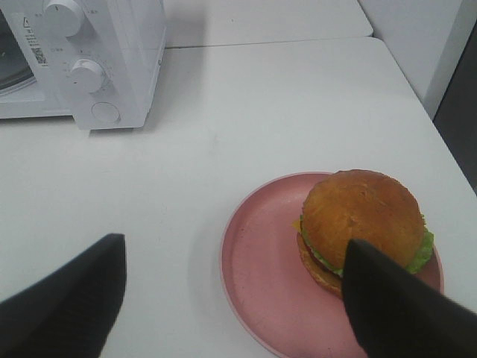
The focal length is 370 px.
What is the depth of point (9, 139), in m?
0.546
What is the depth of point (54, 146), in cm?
53.2
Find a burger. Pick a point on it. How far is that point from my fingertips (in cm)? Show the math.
Where the fingertips would meet: at (239, 262), depth ≈ 12.0 cm
Burger: at (361, 227), depth ≈ 30.1 cm
Forward = object depth - fingertip depth = 30.1 - 12.0 = 18.1 cm
Right of the fingertips ≈ 9.9 cm
Down from the fingertips ≈ 1.9 cm
Distance = sqrt(forward^2 + right^2 + down^2) = sqrt(18.1^2 + 9.9^2 + 1.9^2) = 20.7 cm
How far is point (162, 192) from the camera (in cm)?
46.2
